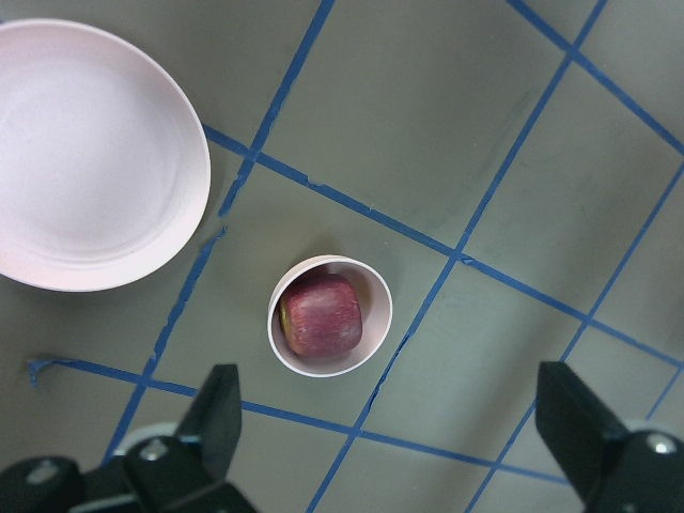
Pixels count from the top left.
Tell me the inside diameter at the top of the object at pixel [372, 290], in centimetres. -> 11.0 cm
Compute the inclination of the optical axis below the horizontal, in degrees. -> 62 degrees
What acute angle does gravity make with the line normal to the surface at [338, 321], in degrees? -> 16 degrees
